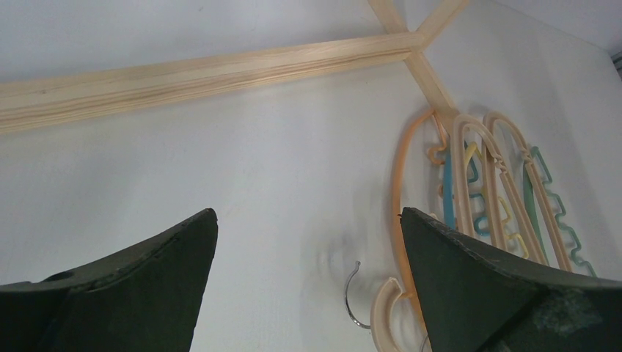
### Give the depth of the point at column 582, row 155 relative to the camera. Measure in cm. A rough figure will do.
About 53 cm.

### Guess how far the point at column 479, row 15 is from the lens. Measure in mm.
Roughly 573 mm.

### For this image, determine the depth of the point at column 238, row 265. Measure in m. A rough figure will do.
Close to 0.27 m.

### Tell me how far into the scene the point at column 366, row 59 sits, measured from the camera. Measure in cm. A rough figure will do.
Approximately 40 cm.

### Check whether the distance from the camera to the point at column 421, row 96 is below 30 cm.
no

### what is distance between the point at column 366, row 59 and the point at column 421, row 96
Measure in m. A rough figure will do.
They're about 0.10 m apart.

